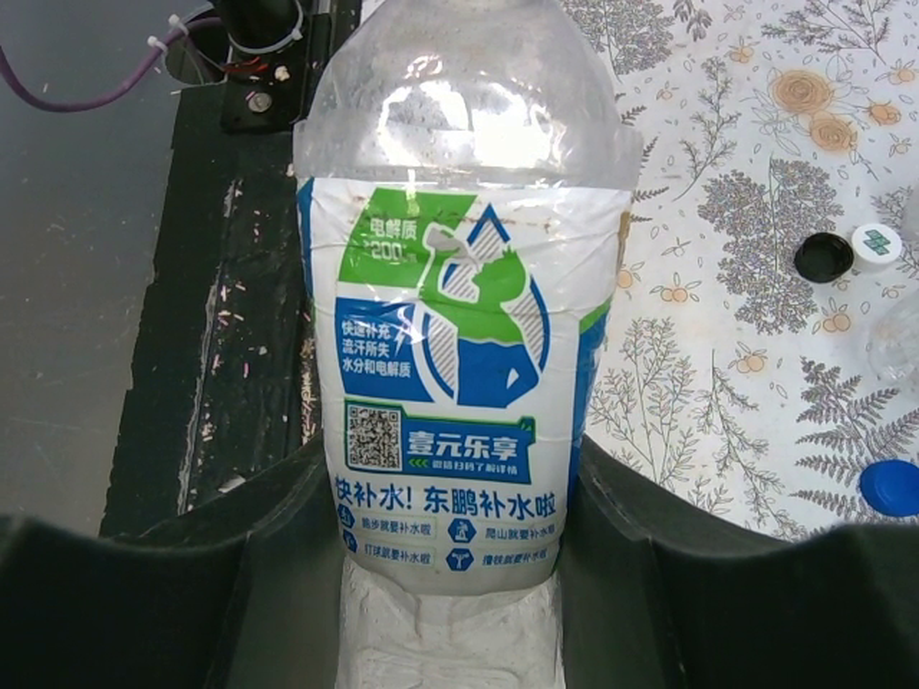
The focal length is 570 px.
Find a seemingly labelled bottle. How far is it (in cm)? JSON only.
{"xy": [467, 157], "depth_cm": 8.7}
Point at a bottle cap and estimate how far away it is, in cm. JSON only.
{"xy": [824, 257], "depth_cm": 34.8}
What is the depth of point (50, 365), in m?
0.402
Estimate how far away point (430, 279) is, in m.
0.088
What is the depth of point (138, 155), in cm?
46.0
